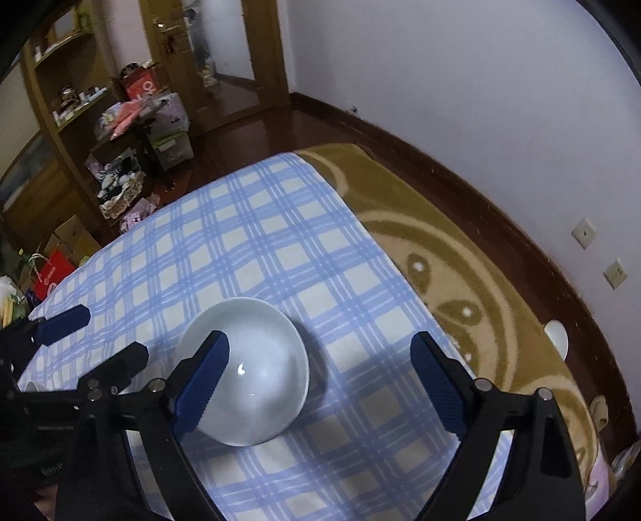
how about the spot at column 212, row 146, is it farther than 3 meters from the camera
A. Yes
B. No

B.

Give the 3D distance separating the spot at column 348, row 165 and the spot at column 209, row 140.
A. 2.949 meters
B. 0.435 meters
C. 1.558 meters
D. 0.824 meters

C.

How much is the distance from the spot at column 448, row 323 to the spot at column 212, row 146?
A. 1.697 meters
B. 0.955 meters

A.

What distance is the spot at column 521, row 265 from the camera at?
A. 0.745 meters
B. 0.497 meters

A.

Pick the nearer of the spot at column 341, row 442 and the spot at column 209, row 140.
A. the spot at column 209, row 140
B. the spot at column 341, row 442

B.

